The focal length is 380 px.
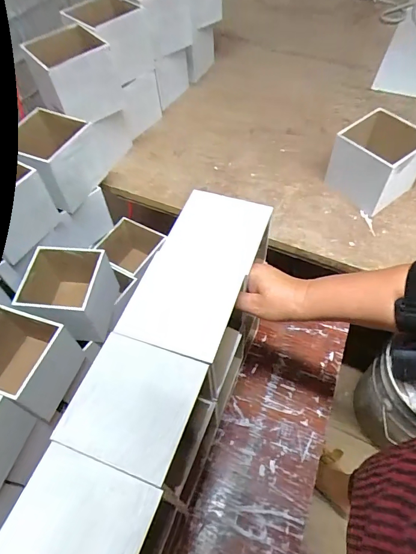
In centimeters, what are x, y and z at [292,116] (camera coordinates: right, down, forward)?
(18.3, -34.8, 81.6)

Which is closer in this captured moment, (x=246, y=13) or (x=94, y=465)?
(x=94, y=465)

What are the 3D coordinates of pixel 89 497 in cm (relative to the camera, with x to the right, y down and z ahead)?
(-9.6, 18.0, 30.7)

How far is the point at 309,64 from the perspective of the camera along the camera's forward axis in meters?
0.94

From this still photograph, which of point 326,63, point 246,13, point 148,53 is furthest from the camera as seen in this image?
point 246,13

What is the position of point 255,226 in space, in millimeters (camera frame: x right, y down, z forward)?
(60, -64, 482)

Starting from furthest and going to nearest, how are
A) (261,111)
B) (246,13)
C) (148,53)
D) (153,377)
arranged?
(246,13)
(261,111)
(148,53)
(153,377)

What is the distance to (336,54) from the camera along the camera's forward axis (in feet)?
3.18

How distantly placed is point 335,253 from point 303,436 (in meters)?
0.31

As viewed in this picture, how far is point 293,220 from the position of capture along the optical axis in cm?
66.0

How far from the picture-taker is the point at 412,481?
1.328 feet

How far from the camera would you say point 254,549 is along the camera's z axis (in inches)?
21.62

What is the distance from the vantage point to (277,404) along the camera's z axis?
2.187 ft

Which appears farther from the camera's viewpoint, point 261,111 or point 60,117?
point 261,111

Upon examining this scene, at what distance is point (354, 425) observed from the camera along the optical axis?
1103 millimetres

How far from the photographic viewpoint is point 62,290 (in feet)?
2.26

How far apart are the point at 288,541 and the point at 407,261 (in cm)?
46.4

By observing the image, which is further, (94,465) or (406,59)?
(406,59)

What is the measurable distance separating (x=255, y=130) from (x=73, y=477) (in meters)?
0.72

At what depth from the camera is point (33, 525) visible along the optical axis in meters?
0.30

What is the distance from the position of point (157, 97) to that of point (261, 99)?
0.784 ft

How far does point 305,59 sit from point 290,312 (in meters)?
0.82

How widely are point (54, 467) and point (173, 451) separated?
0.10m
